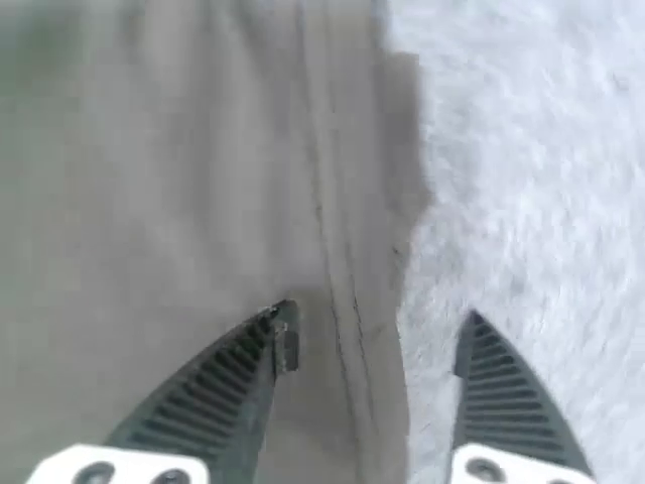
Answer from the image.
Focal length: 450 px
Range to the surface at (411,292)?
17.9 cm
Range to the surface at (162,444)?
8.4 cm
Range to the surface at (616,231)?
22.4 cm
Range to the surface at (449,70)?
16.9 cm
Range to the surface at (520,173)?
19.2 cm
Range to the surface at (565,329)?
22.1 cm
